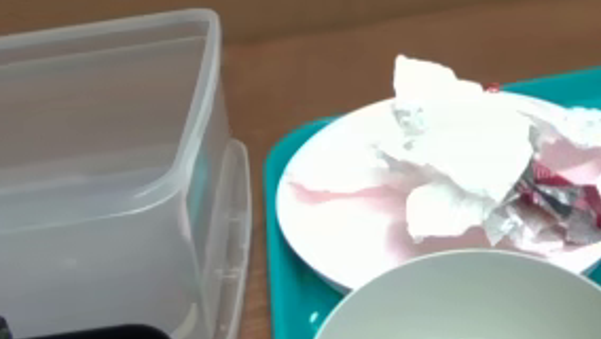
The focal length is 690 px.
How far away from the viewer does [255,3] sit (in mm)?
599

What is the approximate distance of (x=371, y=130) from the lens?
0.434 m

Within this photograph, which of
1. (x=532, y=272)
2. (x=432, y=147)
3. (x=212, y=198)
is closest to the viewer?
(x=532, y=272)

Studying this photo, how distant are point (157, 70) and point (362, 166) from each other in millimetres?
144

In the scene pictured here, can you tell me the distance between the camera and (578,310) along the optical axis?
0.256 metres

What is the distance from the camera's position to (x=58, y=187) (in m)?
0.462

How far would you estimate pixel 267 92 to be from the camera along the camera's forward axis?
531mm

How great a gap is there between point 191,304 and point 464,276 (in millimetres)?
116

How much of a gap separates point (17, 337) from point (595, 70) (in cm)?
37.0

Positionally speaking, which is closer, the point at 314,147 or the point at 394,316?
the point at 394,316

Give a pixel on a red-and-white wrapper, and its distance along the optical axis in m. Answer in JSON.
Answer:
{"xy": [563, 212], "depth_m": 0.318}

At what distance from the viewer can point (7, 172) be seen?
1.562 ft

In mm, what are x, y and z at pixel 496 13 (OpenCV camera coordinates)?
(172, -137, 585)

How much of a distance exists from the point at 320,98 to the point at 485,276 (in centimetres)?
25.9

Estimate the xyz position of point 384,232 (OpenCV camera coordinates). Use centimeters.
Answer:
(4.4, 3.2, 36.4)

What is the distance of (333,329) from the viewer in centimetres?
26.1

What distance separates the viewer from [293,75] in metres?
0.548

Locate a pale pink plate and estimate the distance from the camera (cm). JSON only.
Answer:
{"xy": [329, 204], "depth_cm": 38.7}

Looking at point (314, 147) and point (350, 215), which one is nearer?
point (350, 215)
